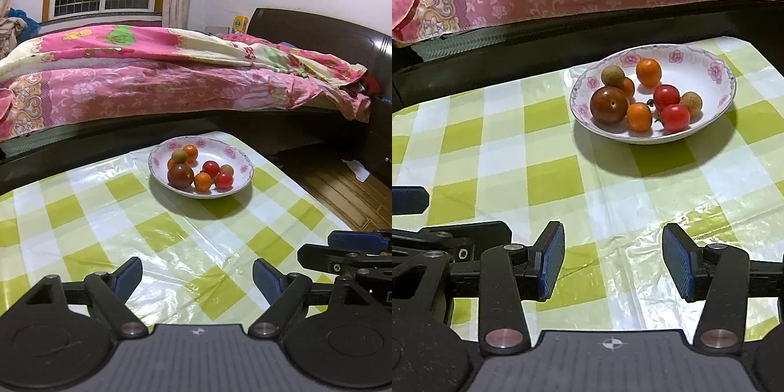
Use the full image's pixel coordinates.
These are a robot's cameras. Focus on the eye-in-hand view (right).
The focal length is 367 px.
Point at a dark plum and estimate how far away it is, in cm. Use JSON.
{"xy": [609, 104], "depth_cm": 37.4}
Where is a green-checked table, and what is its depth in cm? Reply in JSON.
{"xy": [760, 189], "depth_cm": 30.4}
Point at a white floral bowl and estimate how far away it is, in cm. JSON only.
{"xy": [716, 76], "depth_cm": 40.6}
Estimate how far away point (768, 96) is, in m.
0.393
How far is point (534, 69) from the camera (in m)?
0.512
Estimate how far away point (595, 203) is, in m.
0.328
